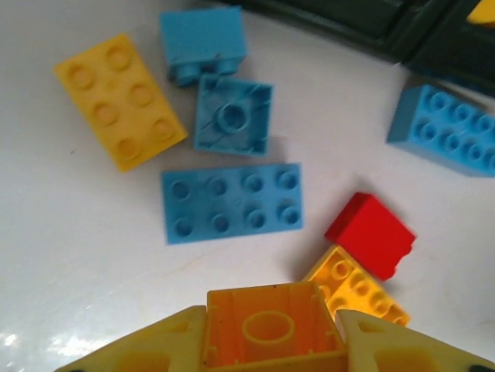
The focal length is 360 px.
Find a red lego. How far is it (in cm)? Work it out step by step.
Position in the image: (367, 229)
Endpoints: (342, 210), (401, 257)
Span in pixels = √((401 − 342)² + (257 − 210)²) = 75 px
Physical span ≈ 4.0 cm
Depth = focal length × physical span / span in pixels = 360 × 4.0 / 75 = 19.2 cm
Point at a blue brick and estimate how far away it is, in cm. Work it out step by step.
Position in the image: (211, 204)
Endpoints: (164, 207), (301, 198)
Span in pixels = √((301 − 164)² + (207 − 198)²) = 137 px
Physical span ≈ 6.2 cm
Depth = focal length × physical span / span in pixels = 360 × 6.2 / 137 = 16.3 cm
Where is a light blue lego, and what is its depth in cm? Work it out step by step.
Position in the image: (439, 128)
Endpoints: (439, 162), (463, 101)
Span in pixels = √((463 − 439)² + (162 − 101)²) = 66 px
Physical span ≈ 3.4 cm
Depth = focal length × physical span / span in pixels = 360 × 3.4 / 66 = 18.5 cm
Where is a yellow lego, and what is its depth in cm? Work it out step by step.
Position in the image: (108, 81)
Endpoints: (88, 50), (153, 155)
Span in pixels = √((153 − 88)² + (155 − 50)²) = 123 px
Physical span ≈ 4.7 cm
Depth = focal length × physical span / span in pixels = 360 × 4.7 / 123 = 13.8 cm
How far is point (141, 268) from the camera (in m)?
0.172
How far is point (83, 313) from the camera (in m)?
0.167
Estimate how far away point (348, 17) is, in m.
0.152
